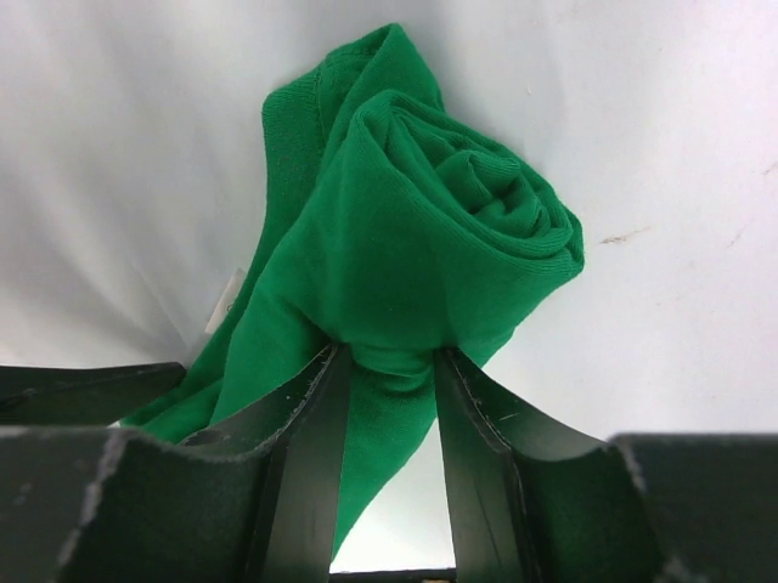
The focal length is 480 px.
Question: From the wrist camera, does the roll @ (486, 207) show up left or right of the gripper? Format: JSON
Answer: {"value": "right"}

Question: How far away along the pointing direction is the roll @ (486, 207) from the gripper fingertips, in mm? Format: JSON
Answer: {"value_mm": 16}

